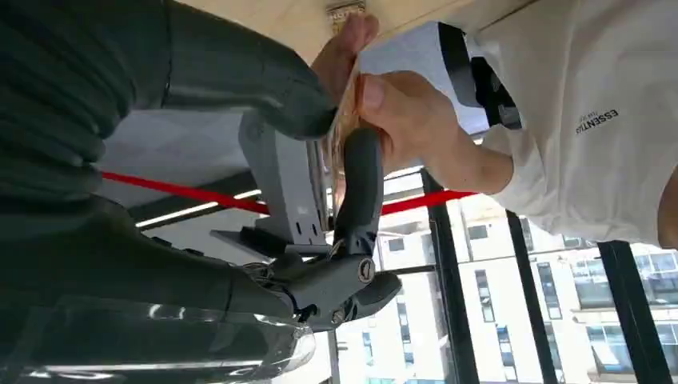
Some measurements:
camera-to-spot at pixel x=523, y=306 distance: 3.23 m
the spot at pixel x=495, y=214 → the spot at pixel x=523, y=306 length: 0.93 m
the spot at pixel x=495, y=214 depth from viewpoint: 3.58 m
the spot at pixel x=524, y=351 depth: 3.14 m
